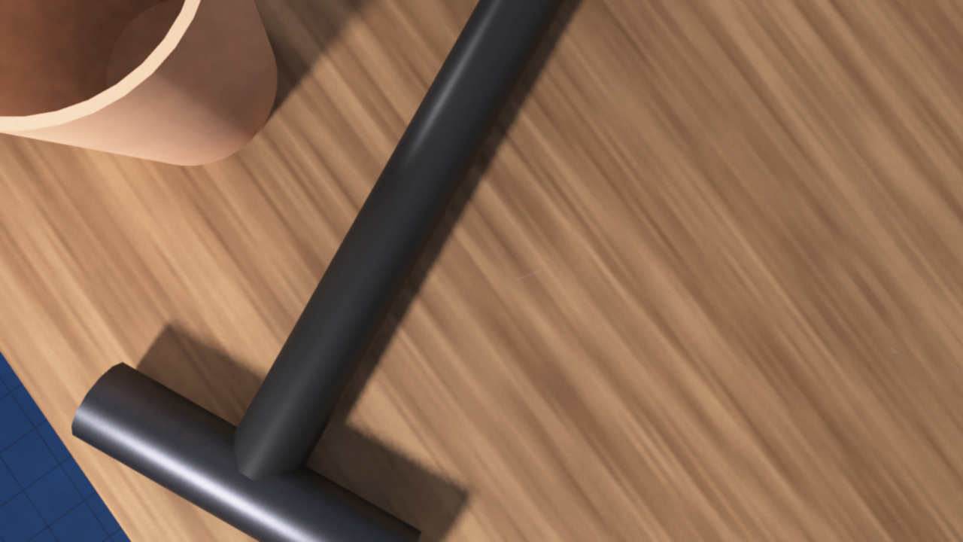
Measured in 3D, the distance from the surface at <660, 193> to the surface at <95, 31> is 8 inches.
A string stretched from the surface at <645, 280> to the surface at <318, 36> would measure 5 inches.
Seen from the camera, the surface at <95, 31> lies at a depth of 11 inches.
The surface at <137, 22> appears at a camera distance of 11 inches.
